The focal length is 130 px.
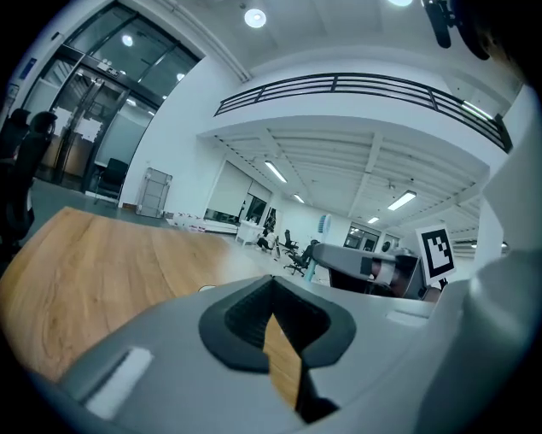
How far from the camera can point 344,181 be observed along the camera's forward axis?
3.062 m

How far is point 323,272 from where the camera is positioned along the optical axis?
457.9 cm

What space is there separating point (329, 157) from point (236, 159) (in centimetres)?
316.0

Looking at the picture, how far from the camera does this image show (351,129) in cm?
128.0

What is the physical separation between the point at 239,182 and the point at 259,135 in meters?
2.770

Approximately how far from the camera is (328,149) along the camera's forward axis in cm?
214.0

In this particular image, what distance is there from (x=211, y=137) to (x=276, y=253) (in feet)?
14.557

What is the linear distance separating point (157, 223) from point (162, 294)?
3074 mm

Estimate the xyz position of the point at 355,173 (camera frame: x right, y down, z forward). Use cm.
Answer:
(189.5, -95.7, 249.1)

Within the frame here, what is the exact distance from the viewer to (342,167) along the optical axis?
250.8cm

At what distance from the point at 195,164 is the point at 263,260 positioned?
11.319 ft

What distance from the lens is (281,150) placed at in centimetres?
281.8

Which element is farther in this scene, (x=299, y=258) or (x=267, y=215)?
(x=267, y=215)

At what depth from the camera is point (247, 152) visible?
12.204ft

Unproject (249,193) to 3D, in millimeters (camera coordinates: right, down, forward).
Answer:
(-906, -997, 5338)

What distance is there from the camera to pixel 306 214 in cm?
546.4

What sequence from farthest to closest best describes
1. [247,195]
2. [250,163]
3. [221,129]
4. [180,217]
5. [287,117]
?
[247,195] > [250,163] > [180,217] > [221,129] > [287,117]

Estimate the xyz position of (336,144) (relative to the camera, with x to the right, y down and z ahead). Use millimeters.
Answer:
(1149, -1253, 1914)

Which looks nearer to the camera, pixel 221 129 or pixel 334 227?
pixel 221 129

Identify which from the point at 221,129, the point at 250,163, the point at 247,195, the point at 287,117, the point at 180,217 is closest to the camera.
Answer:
the point at 287,117

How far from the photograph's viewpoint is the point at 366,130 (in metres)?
1.133

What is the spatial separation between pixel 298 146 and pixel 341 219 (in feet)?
12.947

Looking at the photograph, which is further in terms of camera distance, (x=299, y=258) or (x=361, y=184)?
(x=299, y=258)
